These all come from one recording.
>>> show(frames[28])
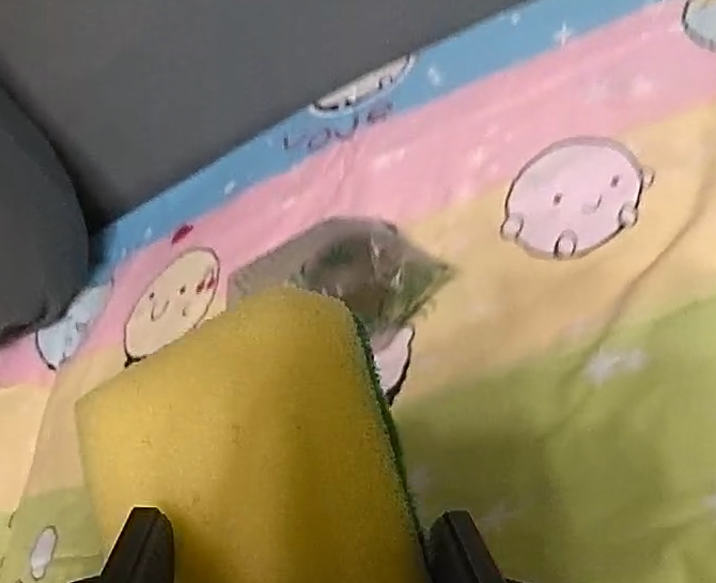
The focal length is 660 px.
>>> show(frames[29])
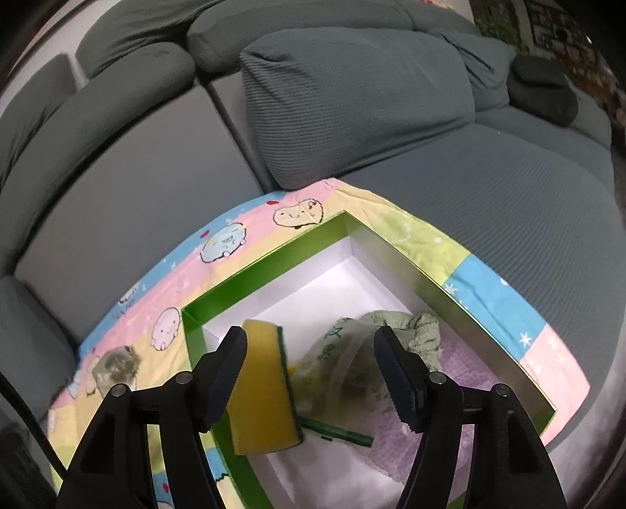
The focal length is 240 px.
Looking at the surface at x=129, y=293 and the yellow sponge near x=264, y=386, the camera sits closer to the yellow sponge near x=264, y=386.
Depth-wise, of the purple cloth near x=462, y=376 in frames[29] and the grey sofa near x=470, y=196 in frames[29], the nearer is the purple cloth.
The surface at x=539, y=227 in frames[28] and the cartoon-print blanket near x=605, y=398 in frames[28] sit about 11 cm from each other.
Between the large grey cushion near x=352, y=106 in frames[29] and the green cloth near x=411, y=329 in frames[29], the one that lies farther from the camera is the large grey cushion.
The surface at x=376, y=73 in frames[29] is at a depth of 35 cm.
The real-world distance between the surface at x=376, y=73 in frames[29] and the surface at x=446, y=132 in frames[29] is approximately 28 cm.
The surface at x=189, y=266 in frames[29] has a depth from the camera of 42 cm.
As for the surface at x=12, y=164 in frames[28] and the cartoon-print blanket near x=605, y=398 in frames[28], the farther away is the surface at x=12, y=164 in frames[28].
